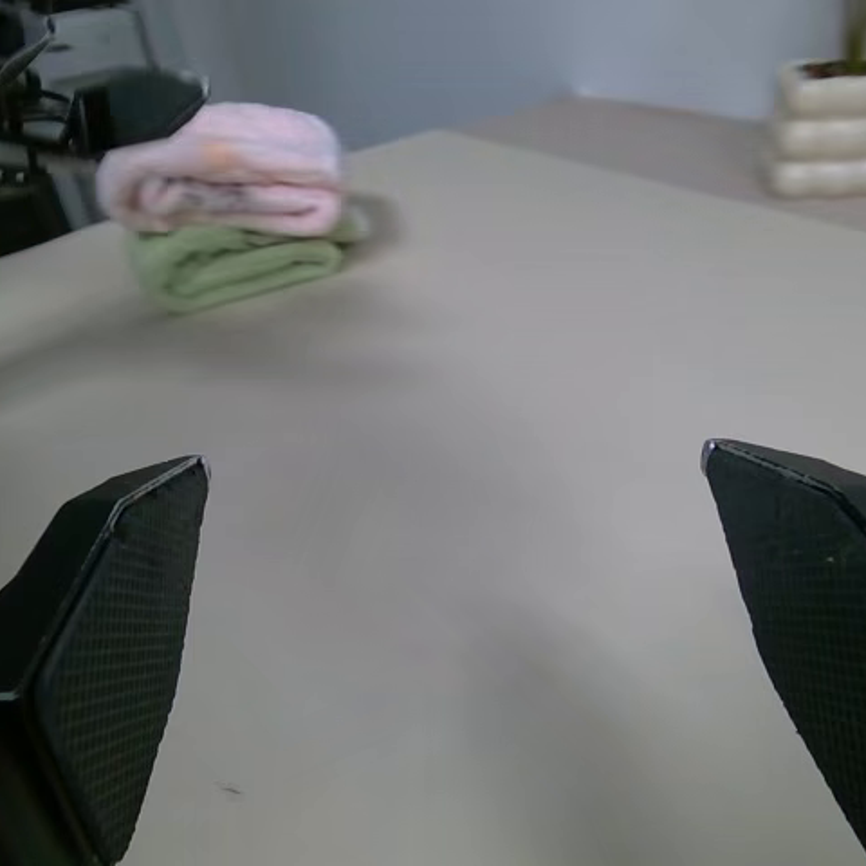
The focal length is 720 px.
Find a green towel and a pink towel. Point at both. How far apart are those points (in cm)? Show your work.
Green towel: pixel (231, 264), depth ≈ 47.1 cm
Pink towel: pixel (228, 159), depth ≈ 45.0 cm
Difference across the image ≈ 6.2 cm
Depth difference = 47.1 − 45.0 = 2.1 cm
Straight-line distance = √(difference across the image² + depth difference²) = √(6.2² + 2.1²) = 6.5 cm
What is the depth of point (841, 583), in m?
0.070
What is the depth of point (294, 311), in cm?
45.7
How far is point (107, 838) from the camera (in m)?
0.065
